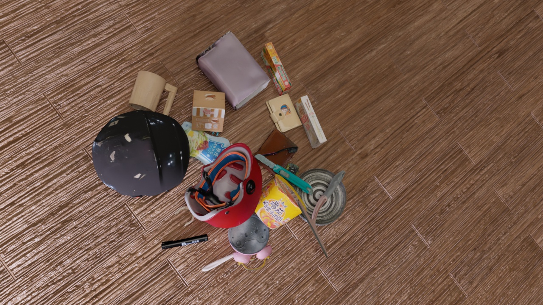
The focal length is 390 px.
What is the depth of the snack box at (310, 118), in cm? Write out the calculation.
Opposite edges: (299, 98), (320, 145)
True size ≈ 16.4 cm
Apparent size = √((320 - 299)² + (145 - 98)²) = 51 px
Depth = focal length × true size / apparent size = 390 × 16.4 / 51 = 125.4 cm
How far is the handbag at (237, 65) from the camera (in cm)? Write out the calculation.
Opposite edges: (211, 45), (254, 97)
True size ≈ 20.8 cm
Apparent size = √((254 - 211)² + (97 - 45)²) = 67 px
Depth = focal length × true size / apparent size = 390 × 20.8 / 67 = 121.1 cm
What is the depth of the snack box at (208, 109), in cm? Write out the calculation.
Opposite edges: (208, 91), (208, 131)
True size ≈ 11.9 cm
Apparent size = 131 - 91 = 40 px
Depth = focal length × true size / apparent size = 390 × 11.9 / 40 = 116.0 cm
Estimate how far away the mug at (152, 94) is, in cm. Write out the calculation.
Opposite edges: (133, 87), (173, 100)
True size ≈ 12.7 cm
Apparent size = √((173 - 133)² + (100 - 87)²) = 42 px
Depth = focal length × true size / apparent size = 390 × 12.7 / 42 = 117.9 cm
